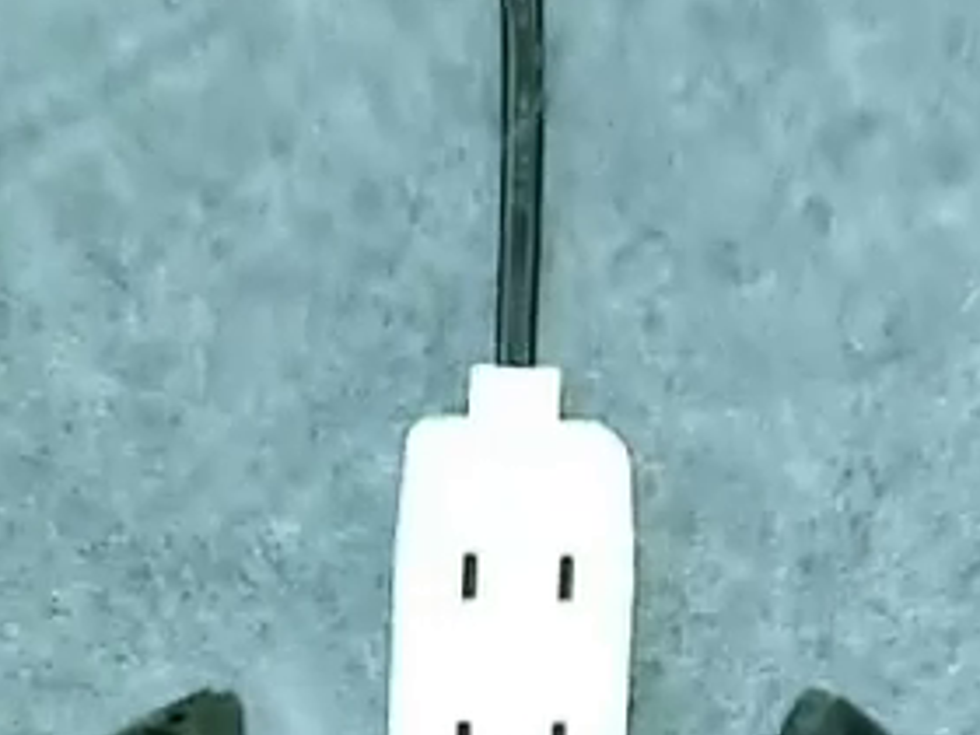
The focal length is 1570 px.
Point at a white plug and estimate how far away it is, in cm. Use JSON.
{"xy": [516, 516], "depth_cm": 19.4}
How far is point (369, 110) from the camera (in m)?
0.21
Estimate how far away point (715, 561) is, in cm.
21.8
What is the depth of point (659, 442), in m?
0.21
